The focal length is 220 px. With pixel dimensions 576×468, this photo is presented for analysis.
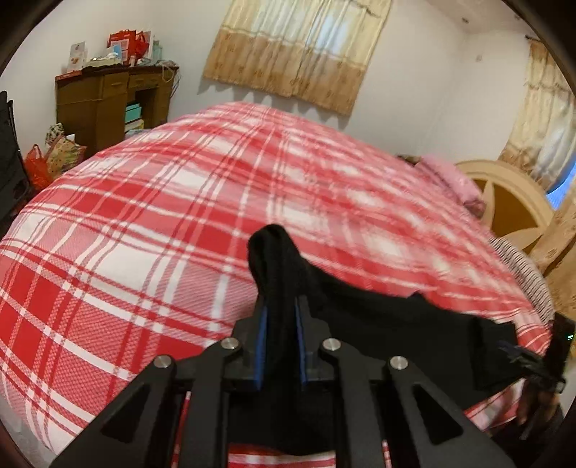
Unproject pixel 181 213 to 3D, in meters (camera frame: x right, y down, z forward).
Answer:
(-0.103, -0.034, 0.210)

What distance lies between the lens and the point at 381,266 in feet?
0.930

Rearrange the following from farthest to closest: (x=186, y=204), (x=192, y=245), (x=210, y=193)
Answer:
1. (x=210, y=193)
2. (x=186, y=204)
3. (x=192, y=245)

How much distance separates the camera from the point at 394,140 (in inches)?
75.46

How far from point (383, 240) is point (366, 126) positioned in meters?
2.057

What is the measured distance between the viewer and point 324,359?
71 mm

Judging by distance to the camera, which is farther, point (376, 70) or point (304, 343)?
point (376, 70)

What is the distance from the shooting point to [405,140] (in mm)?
1900

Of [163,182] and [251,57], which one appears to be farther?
[251,57]

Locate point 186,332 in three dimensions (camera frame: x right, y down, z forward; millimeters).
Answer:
(-64, 58, 131)

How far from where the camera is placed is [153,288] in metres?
0.141

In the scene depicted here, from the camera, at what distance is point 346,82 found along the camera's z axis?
5.116 feet

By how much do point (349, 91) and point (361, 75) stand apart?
229 millimetres

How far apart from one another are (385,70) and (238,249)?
2366 millimetres

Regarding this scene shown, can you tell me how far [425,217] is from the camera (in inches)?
20.66

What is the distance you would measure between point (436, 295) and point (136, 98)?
91.47 inches

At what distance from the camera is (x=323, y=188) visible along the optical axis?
409 mm

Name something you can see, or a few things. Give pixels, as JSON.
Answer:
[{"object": "cream curved headboard", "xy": [511, 201]}]
